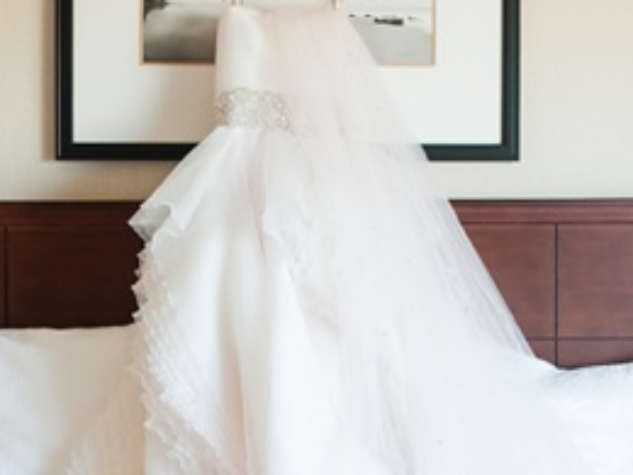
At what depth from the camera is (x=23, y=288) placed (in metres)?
3.00

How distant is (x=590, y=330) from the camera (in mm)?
3027

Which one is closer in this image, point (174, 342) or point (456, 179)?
point (174, 342)

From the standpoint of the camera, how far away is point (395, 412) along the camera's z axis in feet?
8.17

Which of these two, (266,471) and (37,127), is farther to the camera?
(37,127)

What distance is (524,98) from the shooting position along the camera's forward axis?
3050mm

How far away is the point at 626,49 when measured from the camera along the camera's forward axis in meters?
3.06

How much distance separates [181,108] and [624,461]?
1.29 metres

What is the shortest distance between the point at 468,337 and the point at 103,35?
115 cm

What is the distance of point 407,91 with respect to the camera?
9.95ft

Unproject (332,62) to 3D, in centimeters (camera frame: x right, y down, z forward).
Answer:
(3, -38, 277)

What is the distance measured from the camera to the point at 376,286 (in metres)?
2.54

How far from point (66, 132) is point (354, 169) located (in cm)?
77

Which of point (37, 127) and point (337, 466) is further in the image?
point (37, 127)

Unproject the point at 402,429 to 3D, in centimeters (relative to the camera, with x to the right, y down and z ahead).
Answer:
(17, 37, 248)

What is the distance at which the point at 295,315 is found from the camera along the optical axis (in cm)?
252

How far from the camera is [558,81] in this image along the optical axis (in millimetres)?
3053

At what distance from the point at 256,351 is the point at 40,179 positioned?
0.84 m

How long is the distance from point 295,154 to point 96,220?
0.58 metres

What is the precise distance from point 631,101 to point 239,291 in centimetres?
111

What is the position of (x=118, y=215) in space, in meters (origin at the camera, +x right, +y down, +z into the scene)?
(-0.47, -0.05, 3.01)
